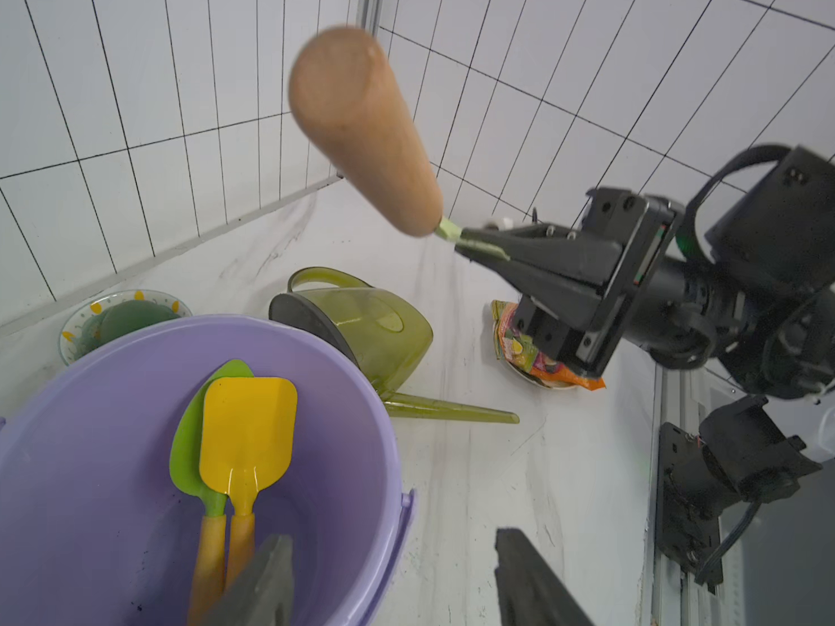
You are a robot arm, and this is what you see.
Splitting the photo into two halves along a vertical line through the gripper, is the yellow shovel located at column 248, row 431 found in the left or right part?
Left
A card covers exactly one half of the image, left or right. Which half must it be if the green shovel located at column 187, row 443 is hidden?
Left
If this image is rotated 90 degrees clockwise, would the yellow shovel located at column 248, row 431 end up above or below the gripper?
Above
